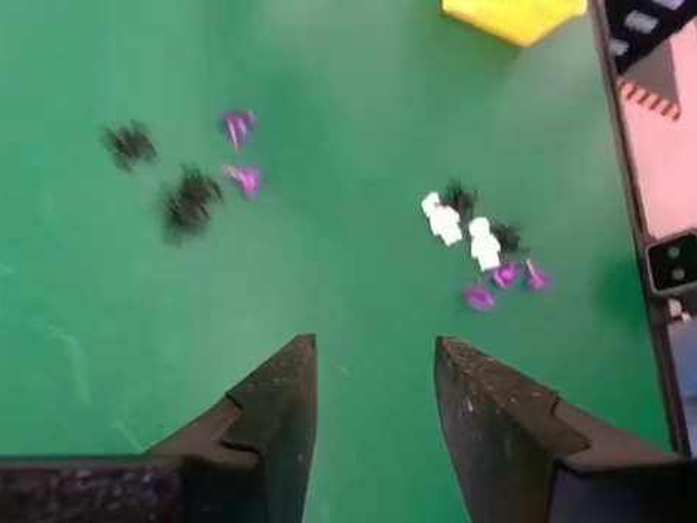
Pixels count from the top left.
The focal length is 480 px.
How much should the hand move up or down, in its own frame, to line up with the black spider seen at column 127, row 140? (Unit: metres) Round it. up by 0.03 m
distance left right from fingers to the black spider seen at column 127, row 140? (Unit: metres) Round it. left by 0.13 m
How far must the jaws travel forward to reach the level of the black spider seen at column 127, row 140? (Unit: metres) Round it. 0.20 m
